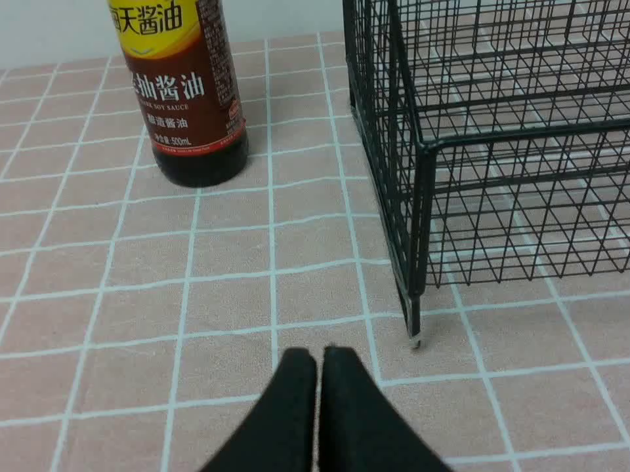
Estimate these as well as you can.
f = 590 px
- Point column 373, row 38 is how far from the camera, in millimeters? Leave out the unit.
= 322
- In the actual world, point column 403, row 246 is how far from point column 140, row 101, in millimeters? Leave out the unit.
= 197
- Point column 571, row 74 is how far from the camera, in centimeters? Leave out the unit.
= 47.0
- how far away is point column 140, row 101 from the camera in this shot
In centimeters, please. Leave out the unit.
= 37.0
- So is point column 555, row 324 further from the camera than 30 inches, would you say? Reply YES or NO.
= NO
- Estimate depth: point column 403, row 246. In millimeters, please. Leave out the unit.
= 281
